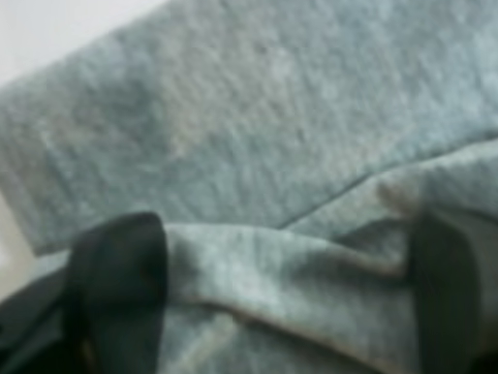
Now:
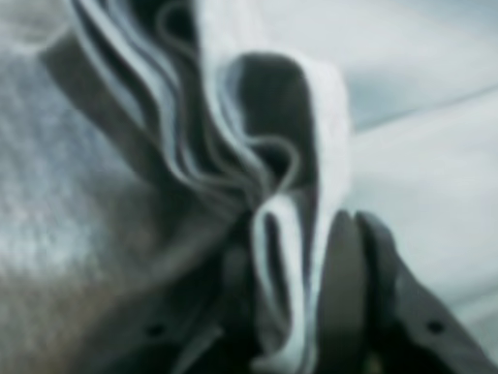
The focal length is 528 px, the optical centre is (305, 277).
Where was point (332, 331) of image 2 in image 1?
moved
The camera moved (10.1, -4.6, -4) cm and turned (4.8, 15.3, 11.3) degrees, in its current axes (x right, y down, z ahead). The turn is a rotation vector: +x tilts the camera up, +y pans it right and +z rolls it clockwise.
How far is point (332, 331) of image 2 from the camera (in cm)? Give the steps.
Same point in image 1: it moved, so can't triangulate
Estimated depth ≈ 9.2 cm
